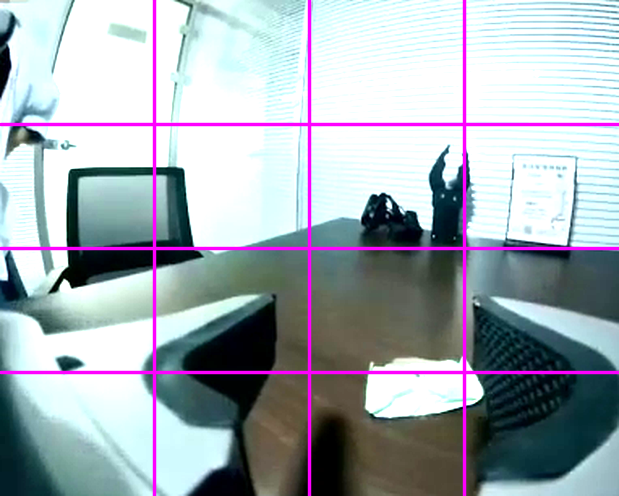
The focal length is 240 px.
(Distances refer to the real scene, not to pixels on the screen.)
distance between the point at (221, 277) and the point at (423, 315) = 32 cm
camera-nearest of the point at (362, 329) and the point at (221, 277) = The point at (362, 329)
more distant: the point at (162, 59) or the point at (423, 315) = The point at (162, 59)
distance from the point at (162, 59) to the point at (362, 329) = 219 cm
